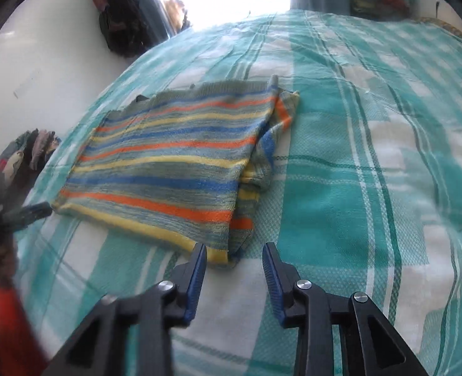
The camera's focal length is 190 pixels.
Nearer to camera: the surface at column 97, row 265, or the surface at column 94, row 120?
the surface at column 97, row 265
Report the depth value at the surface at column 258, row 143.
about 7.0 inches
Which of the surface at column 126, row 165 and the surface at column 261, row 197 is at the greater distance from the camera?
the surface at column 126, row 165
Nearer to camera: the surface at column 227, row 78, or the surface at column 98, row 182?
the surface at column 98, row 182
